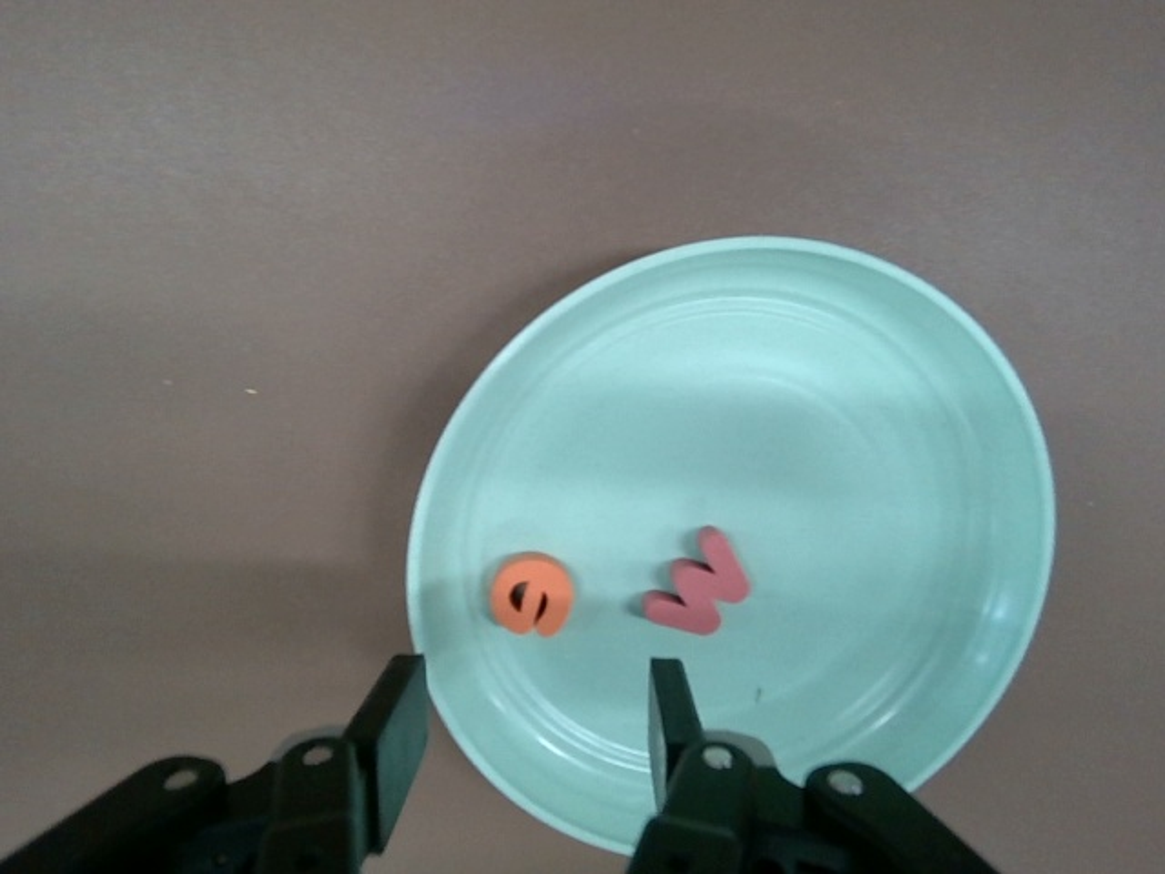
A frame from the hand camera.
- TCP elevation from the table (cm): 6.8
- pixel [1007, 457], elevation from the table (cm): 2.1
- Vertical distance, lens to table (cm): 21.7
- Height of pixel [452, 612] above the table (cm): 1.8
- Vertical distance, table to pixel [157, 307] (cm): 0.0
